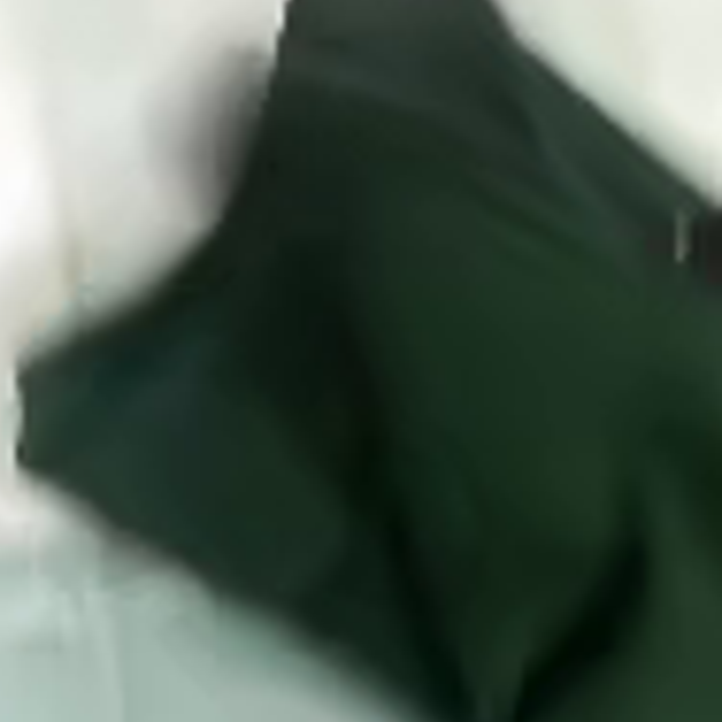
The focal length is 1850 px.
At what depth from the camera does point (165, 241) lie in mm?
453

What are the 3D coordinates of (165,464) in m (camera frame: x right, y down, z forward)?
(-0.047, 0.025, 0.440)

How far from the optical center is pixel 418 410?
18.23 inches

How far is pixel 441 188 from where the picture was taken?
0.476 meters

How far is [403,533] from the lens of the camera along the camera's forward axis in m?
0.461

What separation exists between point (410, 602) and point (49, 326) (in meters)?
0.113

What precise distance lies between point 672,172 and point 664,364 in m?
0.064

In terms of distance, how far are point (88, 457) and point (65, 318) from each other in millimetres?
33

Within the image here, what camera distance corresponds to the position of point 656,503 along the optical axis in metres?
0.493

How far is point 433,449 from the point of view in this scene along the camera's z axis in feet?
1.520

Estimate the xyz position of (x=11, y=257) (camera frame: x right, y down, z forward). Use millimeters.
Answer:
(-82, -24, 433)

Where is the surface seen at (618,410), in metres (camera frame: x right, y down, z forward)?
(0.067, 0.013, 0.490)

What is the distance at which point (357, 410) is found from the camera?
0.461 m

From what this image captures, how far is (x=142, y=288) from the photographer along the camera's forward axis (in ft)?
1.470

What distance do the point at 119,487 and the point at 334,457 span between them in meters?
0.056

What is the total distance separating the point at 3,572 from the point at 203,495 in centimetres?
5.4

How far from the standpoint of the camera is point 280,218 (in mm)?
464

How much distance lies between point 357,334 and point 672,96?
0.139m
